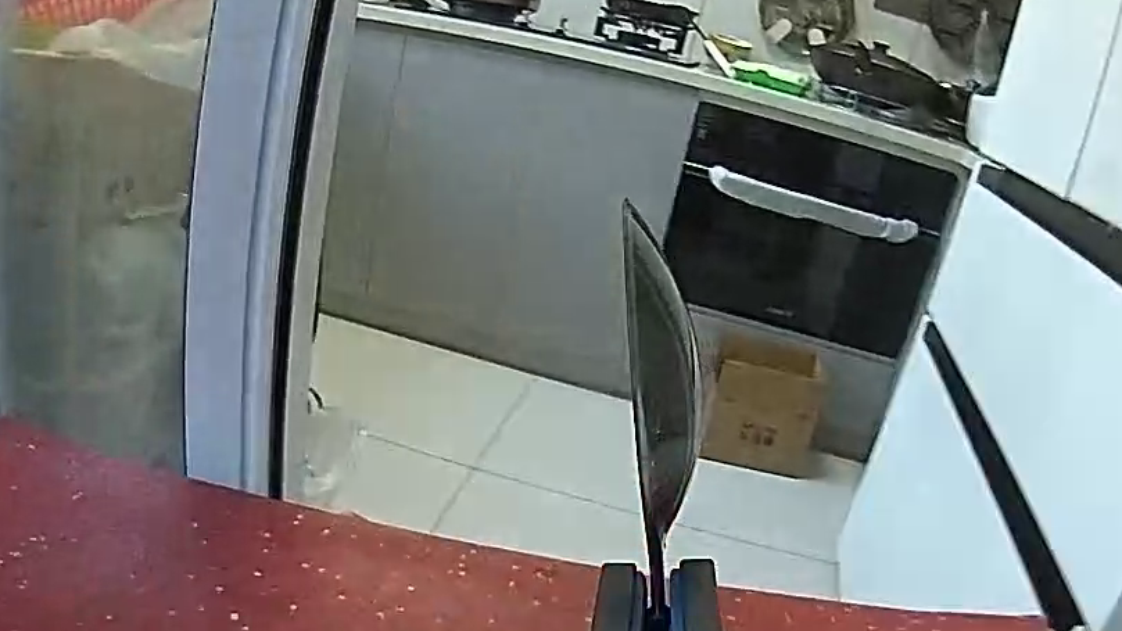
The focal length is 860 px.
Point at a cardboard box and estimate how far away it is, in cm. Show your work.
Location: (771, 390)
Endpoints: (754, 468), (778, 344)
Size in the image = √((778 - 754)² + (468 - 344)²) = 126 px
Physical size ≈ 27.2 cm
Distance = focal length × physical size / size in the image = 860 × 27.2 / 126 = 185.7 cm
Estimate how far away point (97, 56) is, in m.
0.52
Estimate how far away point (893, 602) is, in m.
1.13
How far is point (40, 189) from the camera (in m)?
0.54
